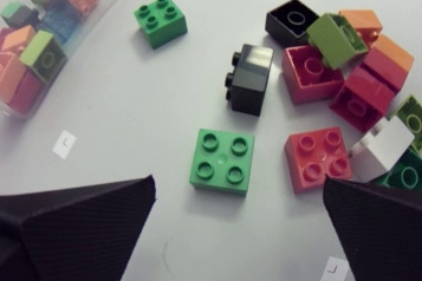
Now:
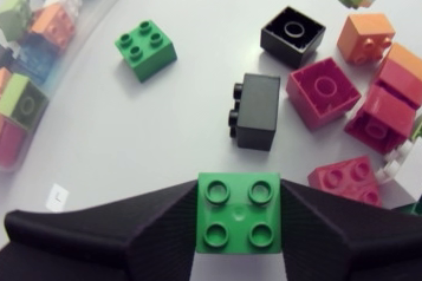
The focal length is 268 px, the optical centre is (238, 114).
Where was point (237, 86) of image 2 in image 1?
[235, 55]
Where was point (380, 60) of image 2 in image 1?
[366, 50]
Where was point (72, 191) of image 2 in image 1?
[80, 138]
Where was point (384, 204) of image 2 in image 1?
[358, 174]
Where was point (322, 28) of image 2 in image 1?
[318, 19]
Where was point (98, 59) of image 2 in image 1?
[117, 27]
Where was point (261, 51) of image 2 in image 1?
[265, 34]
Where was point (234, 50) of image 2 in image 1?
[241, 30]
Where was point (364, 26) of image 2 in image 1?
[355, 20]
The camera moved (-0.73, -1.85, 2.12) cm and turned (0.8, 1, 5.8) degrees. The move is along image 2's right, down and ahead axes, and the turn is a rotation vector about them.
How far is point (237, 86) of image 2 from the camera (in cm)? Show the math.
Same point in image 1: (235, 55)
Lens distortion: small
With the camera's turn undone = (235, 55) rotated by (-0.8, -1, -5.8) degrees = (225, 60)
Parallax in y = 60 - 86 = -26 px
Pixels from centre = 60 - 114 = -54 px
Depth = (focal length × move down - pixels from centre × move ahead) / parallax = (268 × (-1.85) - (-54) × 2.12) / (-26) = (-495.8 - (-114.48)) / (-26) = -381.32 / (-26) = 14.7 cm
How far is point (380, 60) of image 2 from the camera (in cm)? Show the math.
Same point in image 1: (366, 50)
Lens distortion: too large to triangulate
Estimated depth ≈ 17.7 cm
